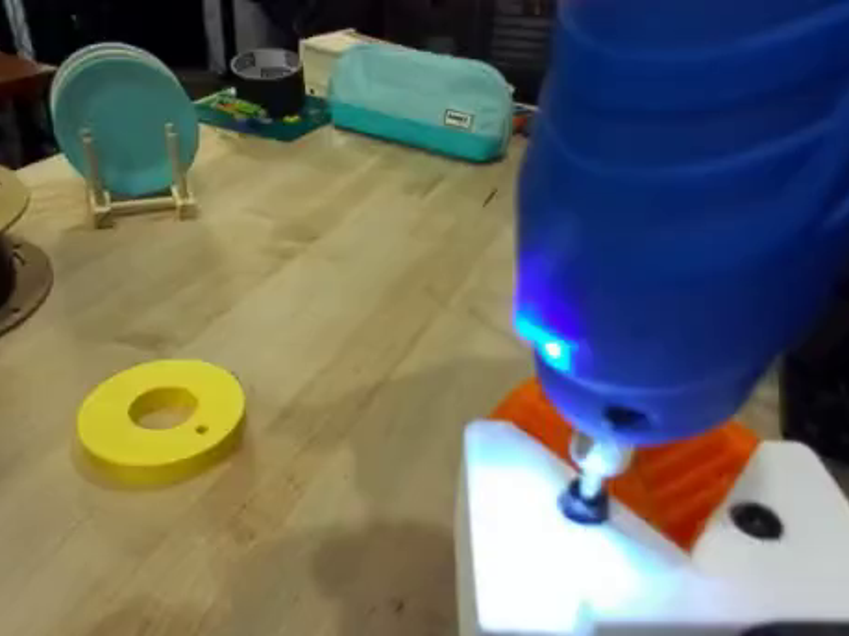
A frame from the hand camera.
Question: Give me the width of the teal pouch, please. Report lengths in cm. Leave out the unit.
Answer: 10.1

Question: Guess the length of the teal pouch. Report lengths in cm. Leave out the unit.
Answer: 22.4

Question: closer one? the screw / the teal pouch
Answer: screw

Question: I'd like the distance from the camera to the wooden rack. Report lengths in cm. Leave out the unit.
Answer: 57.4

